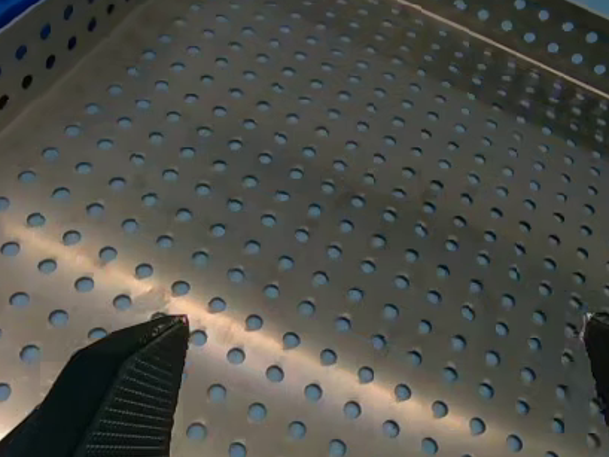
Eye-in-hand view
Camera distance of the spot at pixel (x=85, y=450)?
The spot at pixel (x=85, y=450) appears at a camera distance of 6.4 cm.
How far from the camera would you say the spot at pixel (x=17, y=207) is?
The spot at pixel (x=17, y=207) has a depth from the camera of 26.0 cm.
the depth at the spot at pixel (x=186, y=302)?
Measured from the camera, the spot at pixel (x=186, y=302) is 25.0 cm away.
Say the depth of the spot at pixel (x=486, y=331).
From where the picture was taken, the spot at pixel (x=486, y=331) is about 27.7 cm away.
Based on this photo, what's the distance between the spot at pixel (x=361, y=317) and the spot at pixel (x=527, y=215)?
A straight line from the spot at pixel (x=361, y=317) to the spot at pixel (x=527, y=215) would be 13.1 cm long.
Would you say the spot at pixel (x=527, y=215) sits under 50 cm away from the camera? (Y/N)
Y
